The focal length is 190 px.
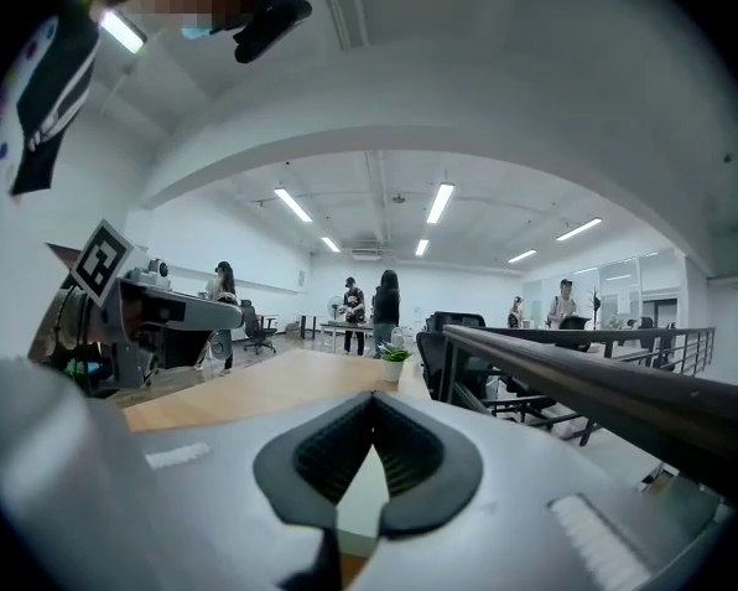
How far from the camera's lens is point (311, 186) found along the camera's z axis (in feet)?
11.246

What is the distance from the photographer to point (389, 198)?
12.934 feet

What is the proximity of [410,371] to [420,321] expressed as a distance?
16.419 feet

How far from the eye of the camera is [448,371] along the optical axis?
2.826 feet

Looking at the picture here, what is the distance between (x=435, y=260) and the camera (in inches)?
226.30

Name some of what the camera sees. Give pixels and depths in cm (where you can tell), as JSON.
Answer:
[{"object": "pale laptop", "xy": [360, 499]}, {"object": "small potted plant", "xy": [391, 359], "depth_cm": 78.4}]

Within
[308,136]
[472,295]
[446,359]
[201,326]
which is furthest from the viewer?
[472,295]

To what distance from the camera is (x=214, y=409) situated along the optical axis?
39.5 centimetres

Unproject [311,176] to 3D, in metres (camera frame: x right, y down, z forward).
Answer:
(-1.086, -2.247, 3.117)

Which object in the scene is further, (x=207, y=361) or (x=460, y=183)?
(x=460, y=183)

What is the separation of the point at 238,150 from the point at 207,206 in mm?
2660

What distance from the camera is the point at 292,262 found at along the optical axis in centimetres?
582.6

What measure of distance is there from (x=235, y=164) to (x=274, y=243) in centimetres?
400.6

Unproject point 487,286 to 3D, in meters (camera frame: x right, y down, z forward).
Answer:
(3.852, -0.295, 5.489)

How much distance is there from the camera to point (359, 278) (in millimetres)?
6129

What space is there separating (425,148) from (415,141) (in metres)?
0.088

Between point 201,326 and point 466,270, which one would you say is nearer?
point 201,326

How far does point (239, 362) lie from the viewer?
2.806m
